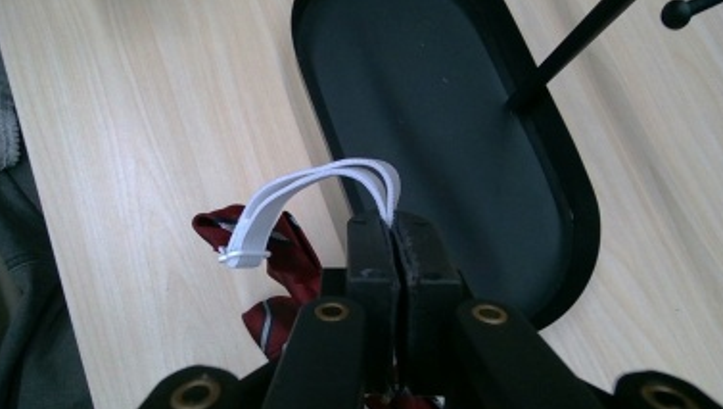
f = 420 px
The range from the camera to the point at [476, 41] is 0.326 m.
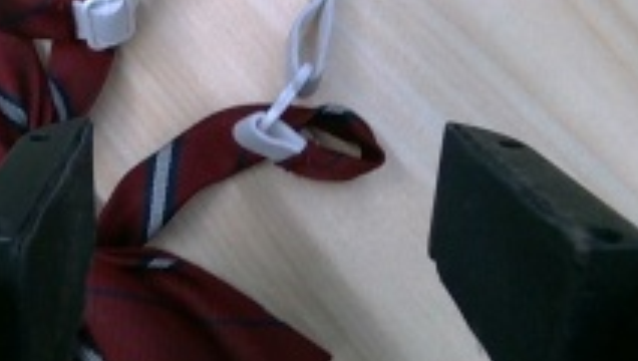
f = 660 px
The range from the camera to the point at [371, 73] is 0.162 m.
